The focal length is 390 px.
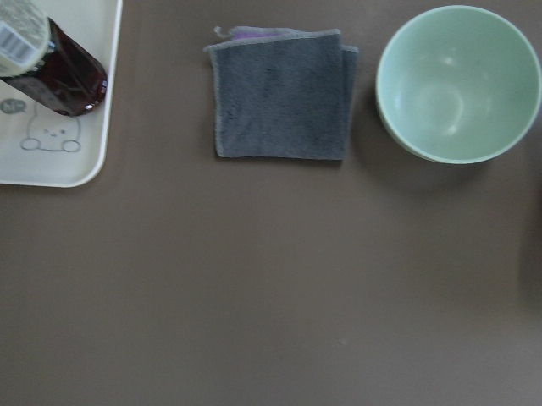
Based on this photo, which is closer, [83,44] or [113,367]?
[113,367]

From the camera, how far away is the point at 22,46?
287 mm

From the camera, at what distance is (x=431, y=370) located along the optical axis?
36.0 cm

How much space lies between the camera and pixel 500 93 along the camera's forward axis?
362 millimetres

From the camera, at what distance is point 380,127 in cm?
38.3

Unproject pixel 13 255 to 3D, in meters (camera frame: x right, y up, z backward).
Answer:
(-0.256, -0.054, -0.386)

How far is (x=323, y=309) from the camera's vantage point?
37.0cm

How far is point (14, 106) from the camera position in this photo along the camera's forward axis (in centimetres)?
39.9

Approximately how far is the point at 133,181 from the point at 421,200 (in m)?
0.280

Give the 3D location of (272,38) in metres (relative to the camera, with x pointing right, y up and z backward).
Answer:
(0.000, 0.162, -0.387)

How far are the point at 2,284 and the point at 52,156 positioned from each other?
0.136m

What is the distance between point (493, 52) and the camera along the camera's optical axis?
0.358m

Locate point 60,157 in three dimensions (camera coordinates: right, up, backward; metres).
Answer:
(-0.211, 0.044, -0.391)

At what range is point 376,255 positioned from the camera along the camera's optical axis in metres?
0.372

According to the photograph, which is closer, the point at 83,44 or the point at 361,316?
the point at 361,316

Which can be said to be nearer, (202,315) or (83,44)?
(202,315)

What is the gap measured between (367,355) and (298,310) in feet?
0.248

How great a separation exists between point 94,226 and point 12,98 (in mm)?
160

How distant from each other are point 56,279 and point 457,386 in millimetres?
392

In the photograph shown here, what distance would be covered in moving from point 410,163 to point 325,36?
149 millimetres

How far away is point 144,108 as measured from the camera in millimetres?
392
